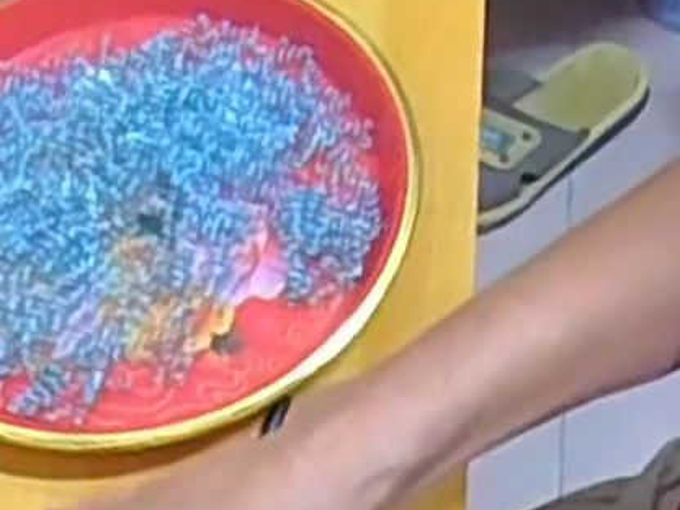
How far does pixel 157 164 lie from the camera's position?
20.95 inches

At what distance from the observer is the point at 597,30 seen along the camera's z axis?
1223 millimetres

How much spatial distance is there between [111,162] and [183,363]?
9.1cm

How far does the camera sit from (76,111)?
546 mm

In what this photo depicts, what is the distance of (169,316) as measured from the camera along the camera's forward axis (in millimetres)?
511

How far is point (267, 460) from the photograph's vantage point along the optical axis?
35.8 cm

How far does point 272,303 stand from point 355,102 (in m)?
0.10

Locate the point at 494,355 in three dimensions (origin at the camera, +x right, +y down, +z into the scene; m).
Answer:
(0.045, 0.029, 0.376)

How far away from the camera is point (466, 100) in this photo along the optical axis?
55.7cm

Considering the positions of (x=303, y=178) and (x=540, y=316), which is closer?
(x=540, y=316)

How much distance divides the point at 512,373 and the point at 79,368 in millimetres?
192

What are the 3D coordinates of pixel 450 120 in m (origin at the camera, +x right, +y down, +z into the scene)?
(0.047, -0.057, 0.547)

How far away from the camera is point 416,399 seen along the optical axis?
0.37 meters

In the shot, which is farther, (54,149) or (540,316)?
(54,149)

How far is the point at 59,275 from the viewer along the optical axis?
0.52 m

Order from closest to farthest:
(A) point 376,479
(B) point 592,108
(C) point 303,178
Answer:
1. (A) point 376,479
2. (C) point 303,178
3. (B) point 592,108

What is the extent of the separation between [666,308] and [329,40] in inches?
8.82

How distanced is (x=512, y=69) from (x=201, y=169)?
0.67 meters

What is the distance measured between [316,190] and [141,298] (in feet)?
0.27

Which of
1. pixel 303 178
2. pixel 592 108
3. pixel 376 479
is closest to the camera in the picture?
pixel 376 479

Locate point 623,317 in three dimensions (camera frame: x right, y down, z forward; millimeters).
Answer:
(86, 19, 388)

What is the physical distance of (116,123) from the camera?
54.1 centimetres

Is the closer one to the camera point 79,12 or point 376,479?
point 376,479
